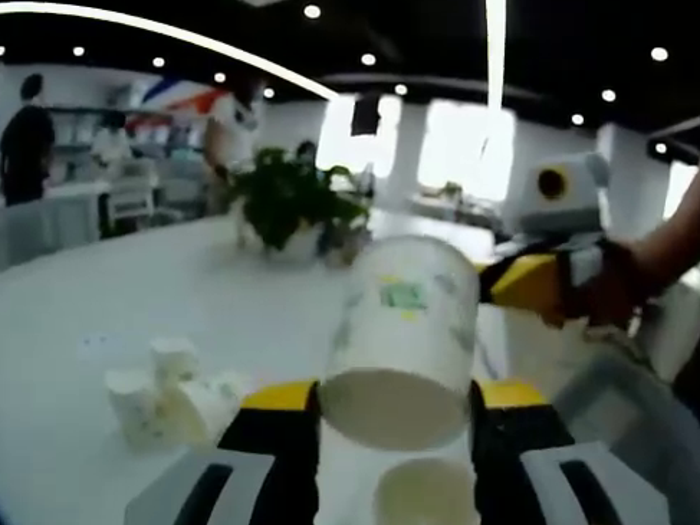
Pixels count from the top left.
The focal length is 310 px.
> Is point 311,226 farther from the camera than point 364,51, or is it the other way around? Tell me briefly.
Of point 311,226 and point 364,51, the camera is farther from point 364,51.
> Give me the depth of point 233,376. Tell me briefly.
Along the camera's viewing axis, point 233,376 is 0.31 m out.
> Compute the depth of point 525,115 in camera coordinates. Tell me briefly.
Along the camera's viewing axis, point 525,115 is 3.96 m out.
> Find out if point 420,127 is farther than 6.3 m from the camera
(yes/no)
no
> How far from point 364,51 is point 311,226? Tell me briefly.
Taking depth into account, point 311,226 and point 364,51 are 4.08 m apart.
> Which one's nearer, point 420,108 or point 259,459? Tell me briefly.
Comparing how far point 420,108 and point 259,459 are from the camera, the nearer is point 259,459.
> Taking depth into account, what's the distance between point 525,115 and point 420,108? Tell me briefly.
The distance from point 525,115 to point 420,108 is 1.81 m.
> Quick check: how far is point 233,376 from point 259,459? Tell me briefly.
The actual distance between point 233,376 and point 259,459 is close to 0.28 m.
